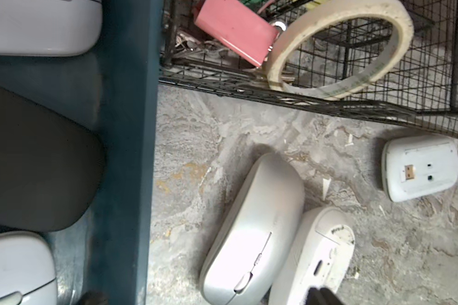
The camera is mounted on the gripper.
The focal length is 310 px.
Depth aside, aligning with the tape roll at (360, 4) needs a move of 83 millimeters to the right and 66 millimeters up.
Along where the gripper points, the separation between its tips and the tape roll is 114 millimeters.
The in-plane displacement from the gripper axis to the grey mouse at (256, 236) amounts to 34 millimeters to the right and 72 millimeters down.
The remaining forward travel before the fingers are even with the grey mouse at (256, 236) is 95 millimeters.
